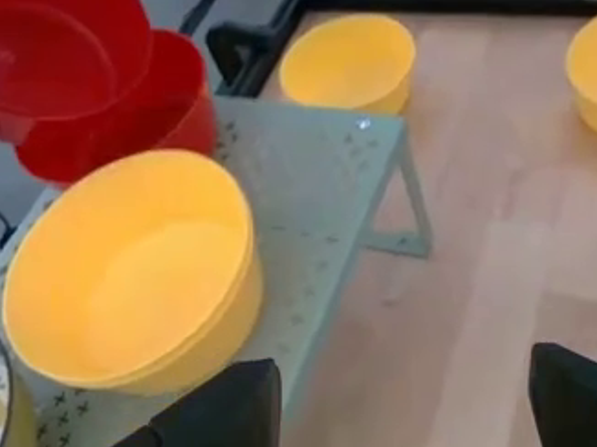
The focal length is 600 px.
need to line the fingers up with the plain yellow mini bowl at (x=134, y=284), which way, left or right?
1) right 2) left
2
Determine if the end effector, advanced 300 millimetres along its pointing direction, would still be short of the plain yellow mini bowl at (x=134, y=284).
1) Yes 2) No
2
